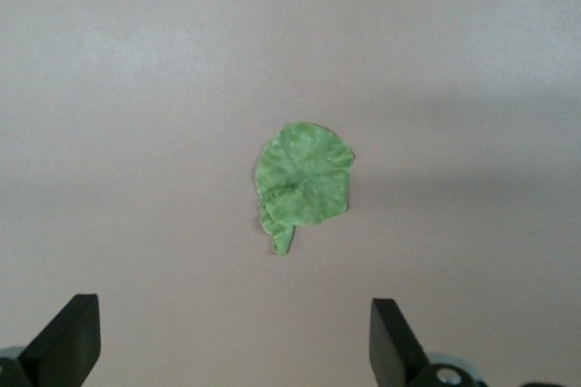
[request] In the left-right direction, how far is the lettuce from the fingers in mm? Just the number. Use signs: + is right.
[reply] 50
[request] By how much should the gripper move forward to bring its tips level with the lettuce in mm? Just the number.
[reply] 338
